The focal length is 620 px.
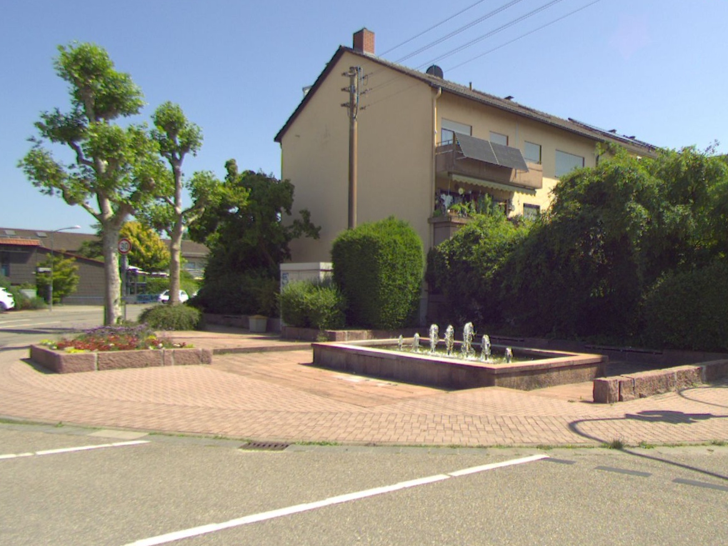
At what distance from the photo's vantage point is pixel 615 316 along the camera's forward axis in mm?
16916

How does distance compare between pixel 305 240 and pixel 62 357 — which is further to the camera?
pixel 305 240

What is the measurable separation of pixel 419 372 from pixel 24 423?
21.9 feet

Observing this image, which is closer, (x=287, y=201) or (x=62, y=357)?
(x=62, y=357)

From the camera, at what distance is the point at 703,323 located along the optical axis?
1299 cm

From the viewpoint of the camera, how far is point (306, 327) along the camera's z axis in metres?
20.5

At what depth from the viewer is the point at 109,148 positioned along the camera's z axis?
54.0 ft

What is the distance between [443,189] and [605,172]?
33.9ft

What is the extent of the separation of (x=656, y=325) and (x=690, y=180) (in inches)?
141

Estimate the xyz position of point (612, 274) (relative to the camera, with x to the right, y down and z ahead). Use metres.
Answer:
(6.95, 0.03, 16.68)

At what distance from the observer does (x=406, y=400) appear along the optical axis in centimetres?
887

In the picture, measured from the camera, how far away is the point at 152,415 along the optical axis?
8.23 metres

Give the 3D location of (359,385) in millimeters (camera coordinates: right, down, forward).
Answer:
(-60, 2000, 11445)

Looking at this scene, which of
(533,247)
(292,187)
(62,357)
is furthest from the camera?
(292,187)

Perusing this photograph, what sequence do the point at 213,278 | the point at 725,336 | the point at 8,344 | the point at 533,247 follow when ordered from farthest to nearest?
the point at 213,278, the point at 8,344, the point at 533,247, the point at 725,336

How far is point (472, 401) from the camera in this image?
344 inches

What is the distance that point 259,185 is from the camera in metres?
28.2

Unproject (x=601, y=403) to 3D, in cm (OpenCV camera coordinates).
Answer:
(343, 182, 857)

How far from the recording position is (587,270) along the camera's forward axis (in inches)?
640

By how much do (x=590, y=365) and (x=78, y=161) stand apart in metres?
13.3

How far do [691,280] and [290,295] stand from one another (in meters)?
12.3

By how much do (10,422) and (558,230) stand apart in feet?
40.5

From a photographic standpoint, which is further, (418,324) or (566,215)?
(418,324)
